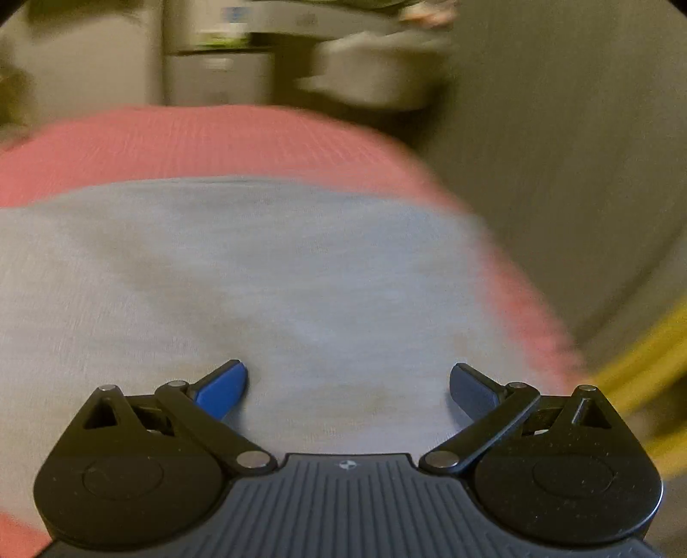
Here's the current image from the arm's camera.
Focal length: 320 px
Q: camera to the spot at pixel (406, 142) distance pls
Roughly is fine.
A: 138 centimetres
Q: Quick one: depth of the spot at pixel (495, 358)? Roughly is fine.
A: 16 centimetres
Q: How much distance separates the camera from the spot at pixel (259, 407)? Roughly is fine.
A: 12 centimetres
